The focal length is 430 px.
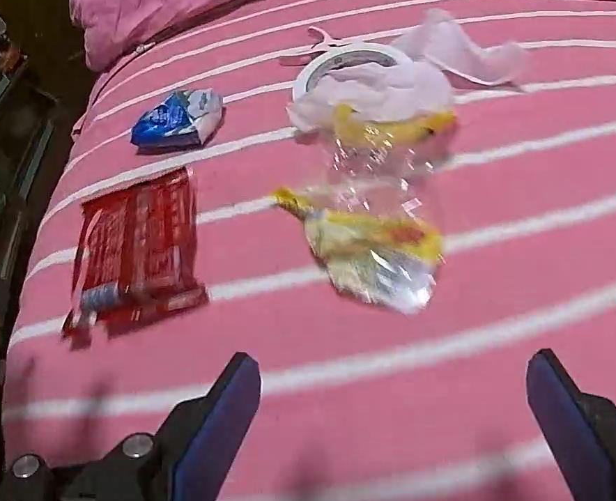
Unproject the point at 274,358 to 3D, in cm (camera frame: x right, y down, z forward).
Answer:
(-2.0, 5.9, 23.2)

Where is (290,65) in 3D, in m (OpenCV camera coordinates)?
(-0.022, -0.180, 0.394)

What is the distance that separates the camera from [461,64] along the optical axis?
31.0 cm

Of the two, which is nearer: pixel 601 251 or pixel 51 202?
pixel 601 251

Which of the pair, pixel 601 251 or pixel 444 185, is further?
pixel 444 185

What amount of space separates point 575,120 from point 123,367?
1.218 feet

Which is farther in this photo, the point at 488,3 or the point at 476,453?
the point at 488,3

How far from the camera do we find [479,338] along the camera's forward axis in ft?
0.679

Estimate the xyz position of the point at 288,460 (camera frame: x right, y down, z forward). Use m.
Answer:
(-0.014, 0.105, 0.199)

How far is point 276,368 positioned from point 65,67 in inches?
75.67

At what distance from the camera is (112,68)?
0.549 m

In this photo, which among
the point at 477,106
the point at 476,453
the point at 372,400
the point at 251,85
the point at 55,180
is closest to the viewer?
the point at 476,453

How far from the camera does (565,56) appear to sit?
323mm

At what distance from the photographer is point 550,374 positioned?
9.2 centimetres

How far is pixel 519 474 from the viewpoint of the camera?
165mm

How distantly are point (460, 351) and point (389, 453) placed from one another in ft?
0.209

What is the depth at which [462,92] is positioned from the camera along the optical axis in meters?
0.320

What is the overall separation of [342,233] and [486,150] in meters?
0.126

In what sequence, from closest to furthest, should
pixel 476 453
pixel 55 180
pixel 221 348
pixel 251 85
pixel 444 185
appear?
1. pixel 476 453
2. pixel 221 348
3. pixel 444 185
4. pixel 251 85
5. pixel 55 180

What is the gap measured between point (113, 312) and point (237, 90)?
0.781ft

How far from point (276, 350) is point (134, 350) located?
99mm

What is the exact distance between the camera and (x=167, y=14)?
1.625 ft

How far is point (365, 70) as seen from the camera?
1.054 ft
